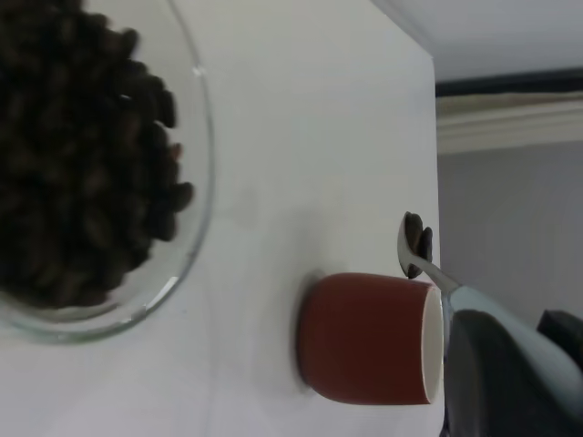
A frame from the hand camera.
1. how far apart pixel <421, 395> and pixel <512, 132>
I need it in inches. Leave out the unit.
50.4
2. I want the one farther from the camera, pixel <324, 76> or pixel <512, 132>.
pixel <512, 132>
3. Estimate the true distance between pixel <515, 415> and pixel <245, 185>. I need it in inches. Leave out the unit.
10.2
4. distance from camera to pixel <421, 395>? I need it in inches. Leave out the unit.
13.9
